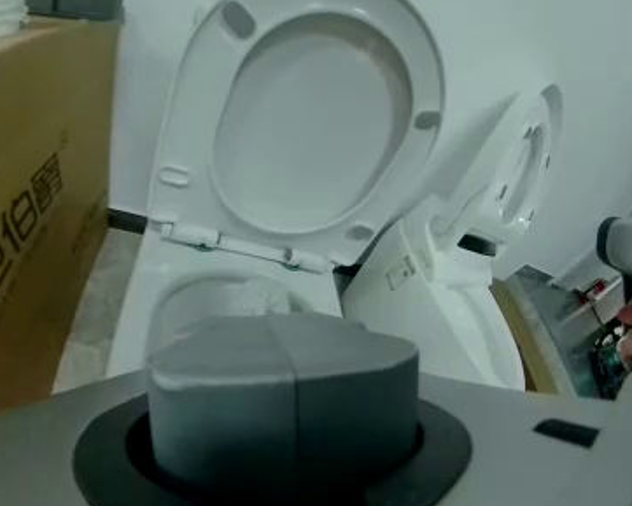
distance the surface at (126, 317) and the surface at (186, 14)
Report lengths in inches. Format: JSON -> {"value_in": 21.8}
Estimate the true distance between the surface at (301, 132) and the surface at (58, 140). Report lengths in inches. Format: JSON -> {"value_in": 15.0}
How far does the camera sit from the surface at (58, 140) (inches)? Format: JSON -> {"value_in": 10.5}
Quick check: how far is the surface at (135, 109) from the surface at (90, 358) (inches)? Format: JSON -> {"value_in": 24.1}
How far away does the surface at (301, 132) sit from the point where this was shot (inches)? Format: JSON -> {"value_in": 12.3}
